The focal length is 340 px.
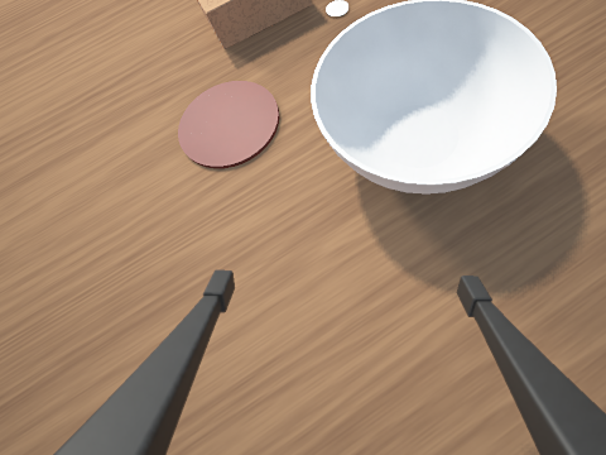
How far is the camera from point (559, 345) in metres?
0.20

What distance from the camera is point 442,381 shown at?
206mm

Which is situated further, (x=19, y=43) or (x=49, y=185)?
(x=19, y=43)

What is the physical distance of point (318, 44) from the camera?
0.34 metres

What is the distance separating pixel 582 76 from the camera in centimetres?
26.0

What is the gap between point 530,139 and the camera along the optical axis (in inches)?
7.29

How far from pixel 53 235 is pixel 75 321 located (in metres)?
0.09

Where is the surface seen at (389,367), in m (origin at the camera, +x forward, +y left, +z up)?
(0.217, -0.057, -0.092)

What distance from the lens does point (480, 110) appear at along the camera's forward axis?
0.26m

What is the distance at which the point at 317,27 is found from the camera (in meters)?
0.35

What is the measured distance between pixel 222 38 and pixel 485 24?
0.817 ft

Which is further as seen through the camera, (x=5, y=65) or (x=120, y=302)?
(x=5, y=65)

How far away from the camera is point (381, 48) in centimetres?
27.0

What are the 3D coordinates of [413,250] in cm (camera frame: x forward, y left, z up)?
(24.1, -8.2, -1.7)

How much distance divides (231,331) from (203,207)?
108 millimetres

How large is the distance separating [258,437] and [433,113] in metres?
0.28
